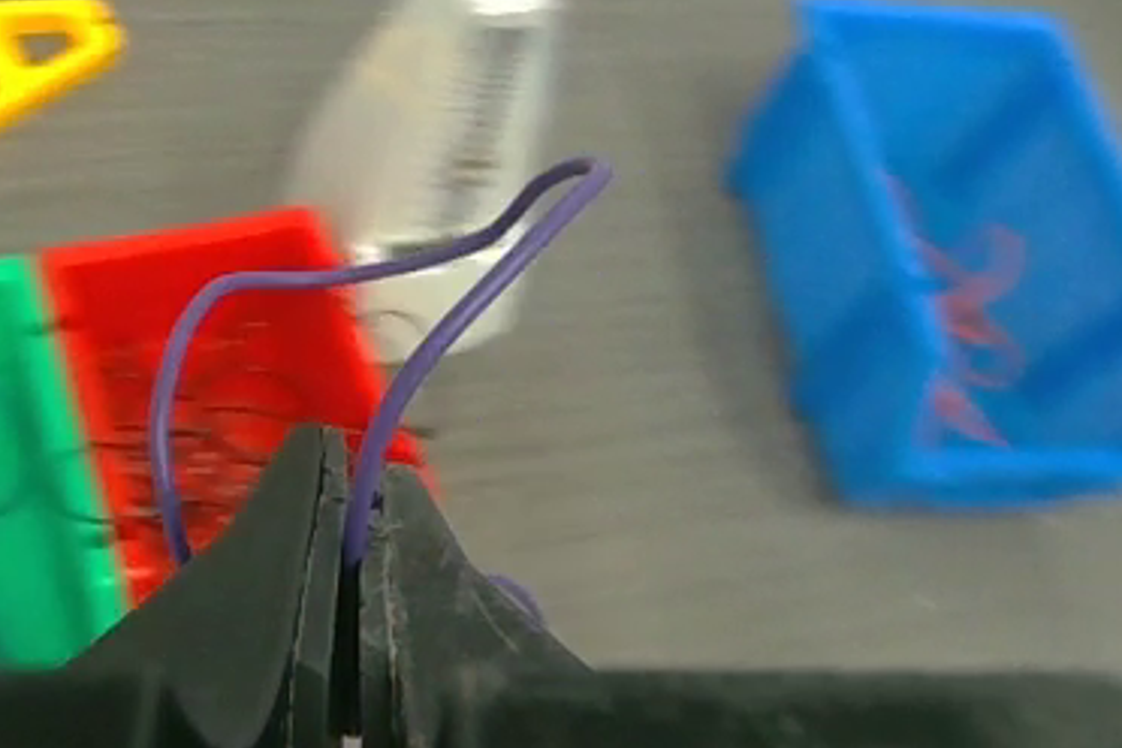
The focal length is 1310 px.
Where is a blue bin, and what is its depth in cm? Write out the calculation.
Location: (996, 333)
Edges: (898, 5), (1040, 501)
Apparent size = √((1040 − 898)² + (501 − 5)²) = 516 px
True size ≈ 25.2 cm
Depth = focal length × true size ÷ apparent size = 1310 × 25.2 ÷ 516 = 64.0 cm
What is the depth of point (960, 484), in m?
0.588
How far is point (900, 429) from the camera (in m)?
0.568
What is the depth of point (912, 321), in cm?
55.9
